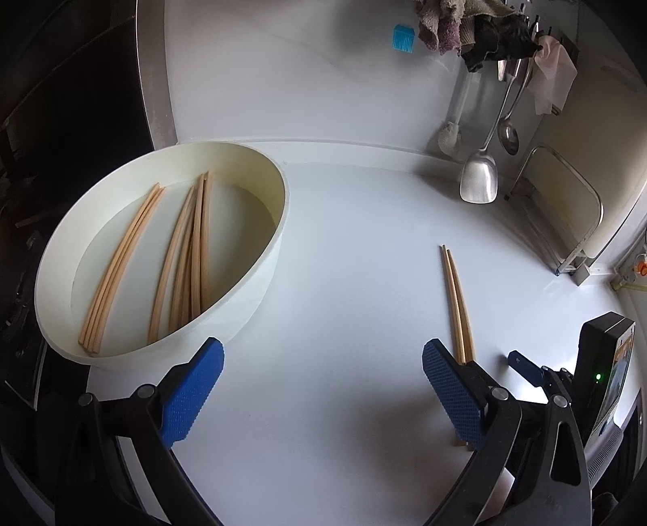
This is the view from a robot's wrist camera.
depth reading for pixel [322, 67] (cm): 27.4
depth reading for pixel [144, 132] (cm): 24.2
depth reading for pixel [382, 304] (cm): 23.6
depth reading for pixel [395, 303] (cm): 23.8
depth reading for pixel [314, 124] (cm): 35.2
